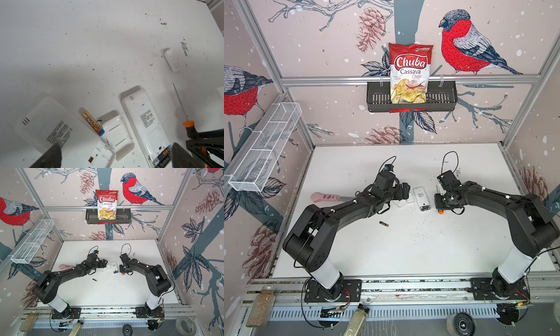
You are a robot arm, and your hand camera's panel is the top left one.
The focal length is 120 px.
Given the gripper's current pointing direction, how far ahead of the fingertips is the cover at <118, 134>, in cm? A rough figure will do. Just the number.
8
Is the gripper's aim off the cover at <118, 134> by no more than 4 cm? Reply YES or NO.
NO
